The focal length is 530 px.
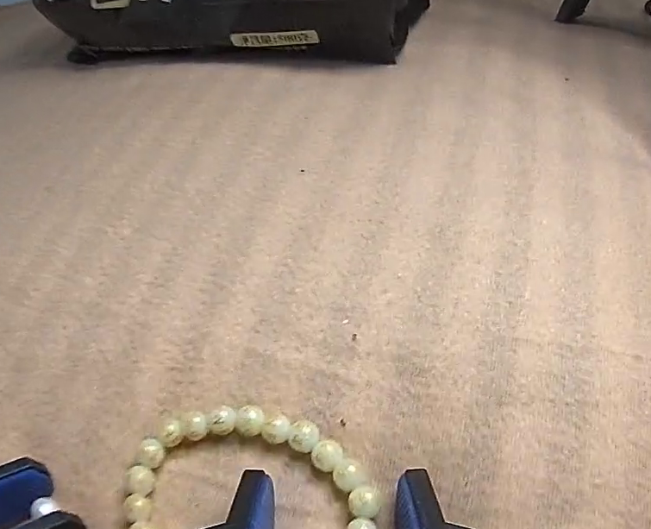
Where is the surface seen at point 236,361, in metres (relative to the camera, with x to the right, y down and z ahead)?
(-0.025, 0.026, 0.144)

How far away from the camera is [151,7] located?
0.844ft

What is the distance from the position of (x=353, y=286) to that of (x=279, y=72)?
13.6cm

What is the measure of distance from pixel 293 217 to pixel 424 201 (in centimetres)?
4.3

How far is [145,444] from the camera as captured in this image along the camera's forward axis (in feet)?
0.417

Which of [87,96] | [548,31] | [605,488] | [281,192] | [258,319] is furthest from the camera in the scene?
[87,96]

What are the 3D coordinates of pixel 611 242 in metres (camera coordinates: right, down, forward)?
(0.090, -0.010, 0.151)

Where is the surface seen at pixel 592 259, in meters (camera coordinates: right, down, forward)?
(0.081, -0.004, 0.147)

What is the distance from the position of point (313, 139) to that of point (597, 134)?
11.2cm

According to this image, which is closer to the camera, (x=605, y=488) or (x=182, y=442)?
(x=605, y=488)

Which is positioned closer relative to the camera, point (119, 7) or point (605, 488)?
point (605, 488)

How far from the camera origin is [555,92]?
8.11 inches

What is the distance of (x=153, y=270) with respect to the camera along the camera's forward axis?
0.564 feet

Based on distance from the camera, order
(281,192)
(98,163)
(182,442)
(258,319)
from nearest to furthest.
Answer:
1. (182,442)
2. (258,319)
3. (281,192)
4. (98,163)

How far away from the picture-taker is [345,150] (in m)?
0.195

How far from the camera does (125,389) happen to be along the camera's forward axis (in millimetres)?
144

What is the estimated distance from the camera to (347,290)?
0.502ft

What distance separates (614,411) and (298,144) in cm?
14.5

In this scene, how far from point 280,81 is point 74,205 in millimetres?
106

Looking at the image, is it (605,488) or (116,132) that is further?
(116,132)

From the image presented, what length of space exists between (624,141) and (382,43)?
0.374ft

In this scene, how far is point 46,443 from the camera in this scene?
0.136 meters

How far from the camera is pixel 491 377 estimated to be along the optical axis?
0.421ft
